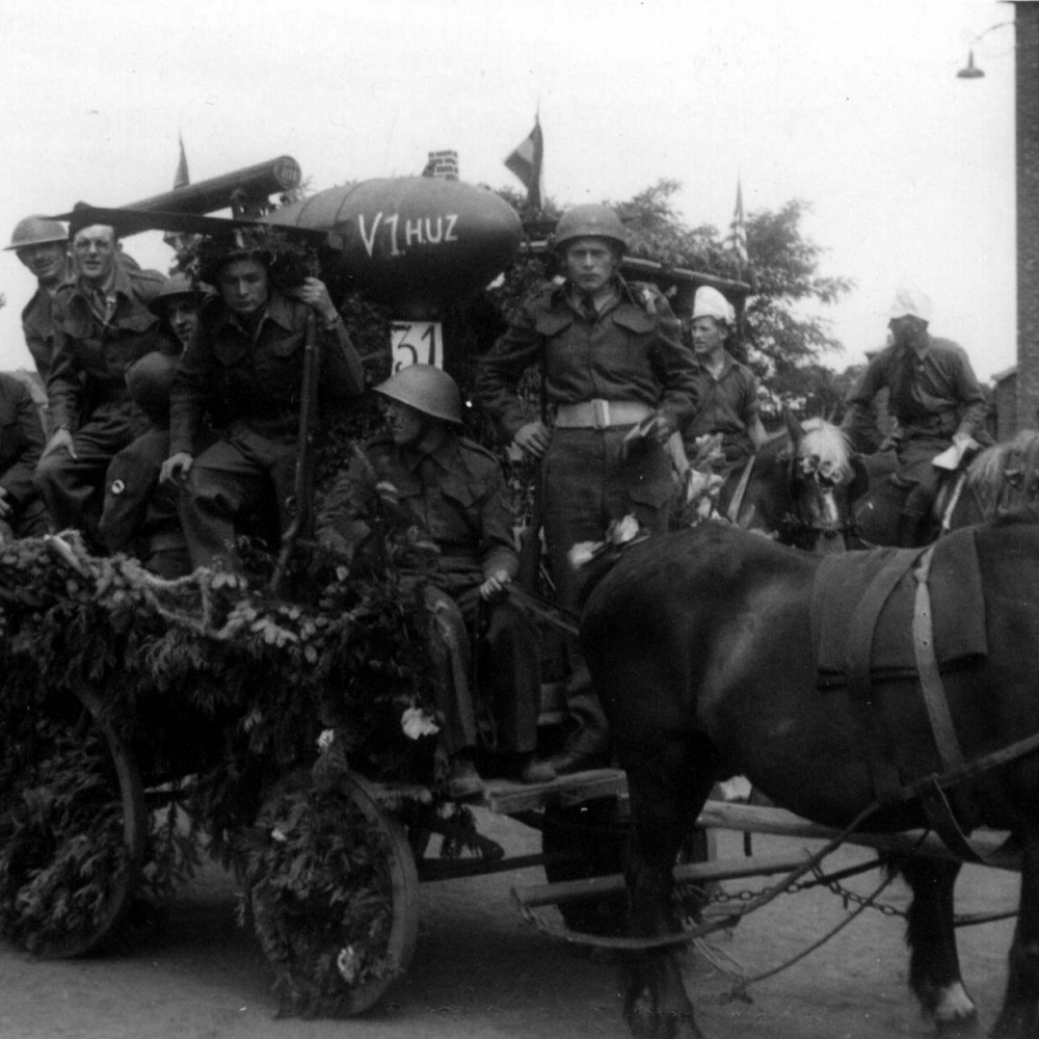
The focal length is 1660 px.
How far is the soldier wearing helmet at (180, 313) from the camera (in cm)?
751.2
